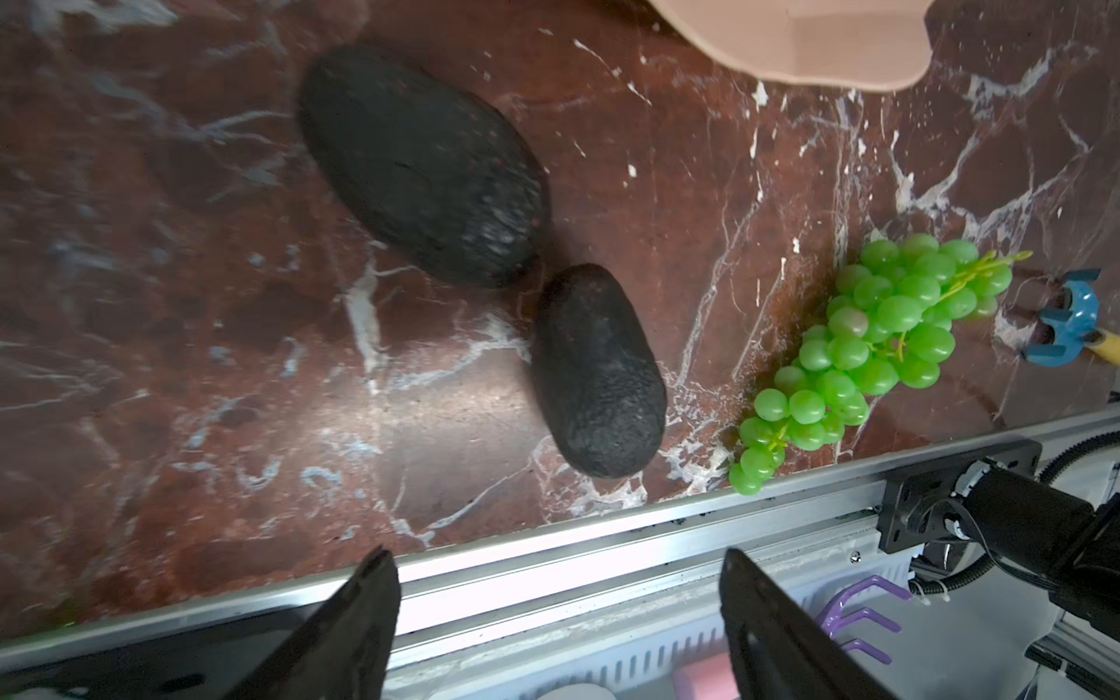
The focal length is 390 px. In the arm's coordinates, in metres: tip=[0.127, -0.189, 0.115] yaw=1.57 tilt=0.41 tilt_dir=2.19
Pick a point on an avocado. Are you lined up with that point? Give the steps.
Avocado: at (424, 164)
Spot straight below the gripper: (479, 405)
Gap right in the picture: about -0.020 m
Gap up in the picture: about 0.093 m
Picture right, in the arm's axes = (cos(yaw), sin(yaw)) = (cos(1.57), sin(1.57)) = (0.001, 1.000)
Picture up, in the arm's axes = (-sin(yaw), cos(yaw)) = (-1.000, 0.001)
Move = gap right * picture right + gap up * picture up = -0.020 * (0.001, 1.000) + 0.093 * (-1.000, 0.001) = (-0.093, -0.020) m
New position = tip + move = (0.127, -0.189) + (-0.093, -0.020) = (0.034, -0.209) m
Length of the move = sqrt((-0.093)^2 + (-0.020)^2) = 0.095 m
Lined up (within 0.02 m)? 0.095 >= 0.02, so no
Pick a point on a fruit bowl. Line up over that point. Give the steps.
Fruit bowl: at (787, 42)
Spot straight below the gripper: (479, 405)
Gap right in the picture: about 0.125 m
Gap up in the picture: about 0.148 m
Picture right, in the arm's axes = (cos(yaw), sin(yaw)) = (cos(1.57), sin(1.57)) = (0.001, 1.000)
Picture up, in the arm's axes = (-sin(yaw), cos(yaw)) = (-1.000, 0.001)
Move = gap right * picture right + gap up * picture up = 0.125 * (0.001, 1.000) + 0.148 * (-1.000, 0.001) = (-0.148, 0.125) m
New position = tip + move = (0.127, -0.189) + (-0.148, 0.125) = (-0.021, -0.064) m
Length of the move = sqrt((-0.148)^2 + 0.125^2) = 0.194 m
Lined up before the move (within 0.02 m)? 0.194 >= 0.02, so no
